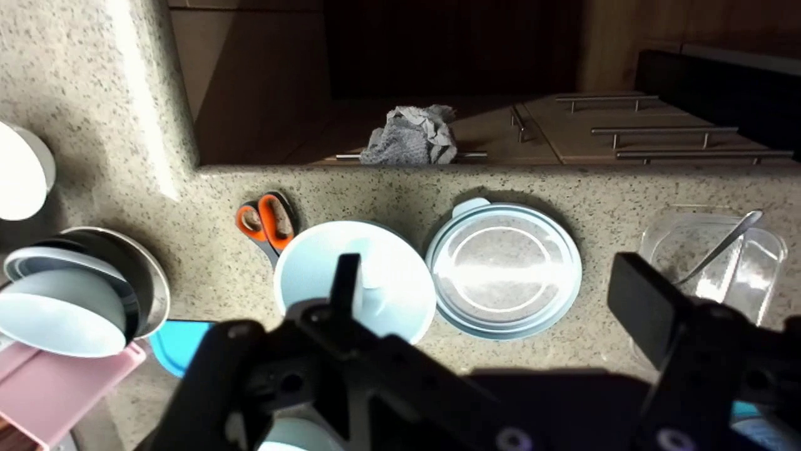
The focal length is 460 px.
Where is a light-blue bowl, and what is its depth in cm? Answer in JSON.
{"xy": [382, 282], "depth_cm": 57.9}
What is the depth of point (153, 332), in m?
0.625
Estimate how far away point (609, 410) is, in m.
0.086
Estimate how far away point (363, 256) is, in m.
0.560
